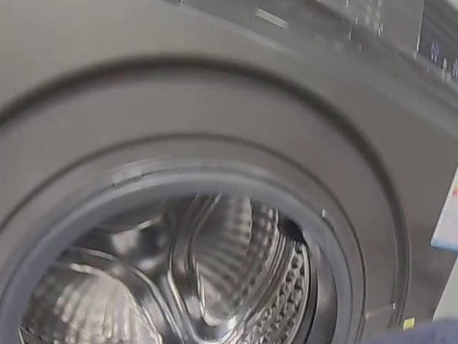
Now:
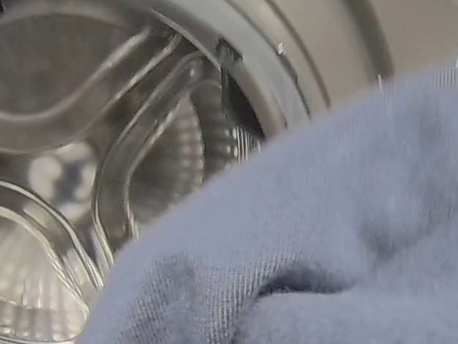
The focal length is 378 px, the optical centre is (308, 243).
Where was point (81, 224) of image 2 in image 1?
[154, 273]
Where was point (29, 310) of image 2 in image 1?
[118, 339]
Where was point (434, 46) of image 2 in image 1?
[434, 176]
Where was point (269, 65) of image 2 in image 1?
[313, 226]
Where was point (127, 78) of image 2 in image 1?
hidden
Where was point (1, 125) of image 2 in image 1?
hidden
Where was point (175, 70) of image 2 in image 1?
hidden
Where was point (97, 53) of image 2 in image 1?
hidden
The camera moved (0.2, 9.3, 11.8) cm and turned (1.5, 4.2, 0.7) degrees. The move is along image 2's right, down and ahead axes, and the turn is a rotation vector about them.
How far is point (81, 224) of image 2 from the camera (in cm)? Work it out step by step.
Match in image 1: (154, 273)
Lens distortion: too large to triangulate
Depth ≈ 41.9 cm
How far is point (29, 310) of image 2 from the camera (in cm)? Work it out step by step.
Match in image 1: (118, 339)
Lens distortion: too large to triangulate
Depth ≈ 40.4 cm
